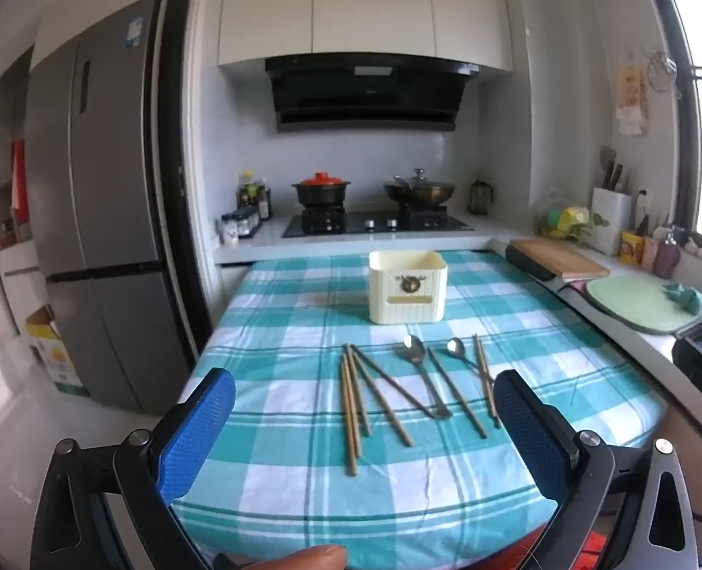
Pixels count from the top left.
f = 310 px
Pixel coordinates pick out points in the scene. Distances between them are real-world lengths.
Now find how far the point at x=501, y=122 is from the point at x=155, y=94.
About 145.8 centimeters.
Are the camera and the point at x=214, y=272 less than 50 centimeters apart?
No.
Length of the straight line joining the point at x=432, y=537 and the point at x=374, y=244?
About 91.9 centimeters.
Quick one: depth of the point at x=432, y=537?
About 24.1 centimeters.
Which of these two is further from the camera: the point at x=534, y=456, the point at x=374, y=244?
The point at x=374, y=244.
